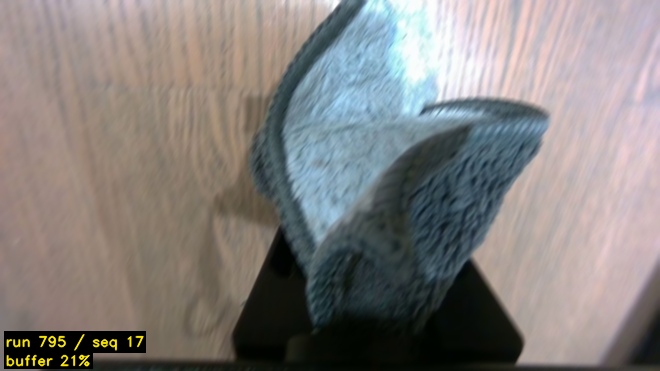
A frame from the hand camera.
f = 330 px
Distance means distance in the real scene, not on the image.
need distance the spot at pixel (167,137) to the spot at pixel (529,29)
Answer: Approx. 10.6 inches
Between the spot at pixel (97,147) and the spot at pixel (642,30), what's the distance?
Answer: Approx. 16.1 inches
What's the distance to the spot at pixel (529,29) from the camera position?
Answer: Approx. 9.1 inches
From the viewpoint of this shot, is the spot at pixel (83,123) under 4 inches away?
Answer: No
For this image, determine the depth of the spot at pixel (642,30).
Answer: Approx. 9.5 inches
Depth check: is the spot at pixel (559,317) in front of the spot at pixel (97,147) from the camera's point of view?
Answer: No
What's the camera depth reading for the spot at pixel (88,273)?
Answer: Approx. 11.3 inches
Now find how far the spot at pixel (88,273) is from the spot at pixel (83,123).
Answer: Approx. 5.3 inches
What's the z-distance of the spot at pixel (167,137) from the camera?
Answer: Approx. 9.6 inches
